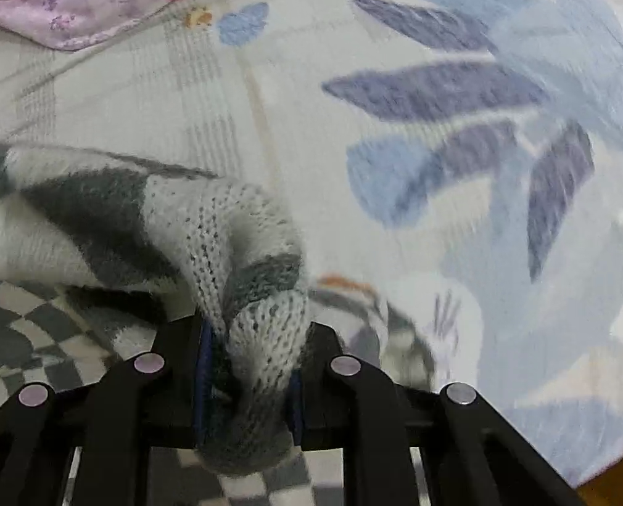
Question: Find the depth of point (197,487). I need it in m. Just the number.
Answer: 0.34

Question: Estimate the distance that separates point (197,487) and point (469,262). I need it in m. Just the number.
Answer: 0.36

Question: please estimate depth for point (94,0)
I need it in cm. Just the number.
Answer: 33

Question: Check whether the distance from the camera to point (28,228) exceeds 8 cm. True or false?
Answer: True

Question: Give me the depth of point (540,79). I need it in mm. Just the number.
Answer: 356

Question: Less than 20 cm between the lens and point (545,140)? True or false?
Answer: False

